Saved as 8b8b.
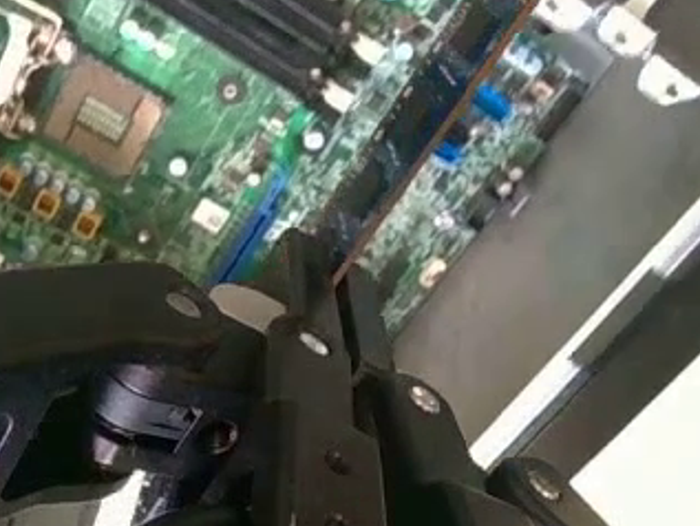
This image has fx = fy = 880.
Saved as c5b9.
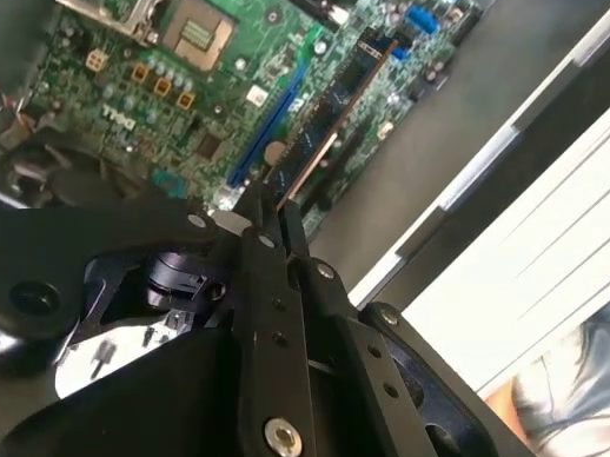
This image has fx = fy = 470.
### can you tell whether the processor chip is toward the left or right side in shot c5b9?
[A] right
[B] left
B

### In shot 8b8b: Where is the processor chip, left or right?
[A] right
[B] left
B

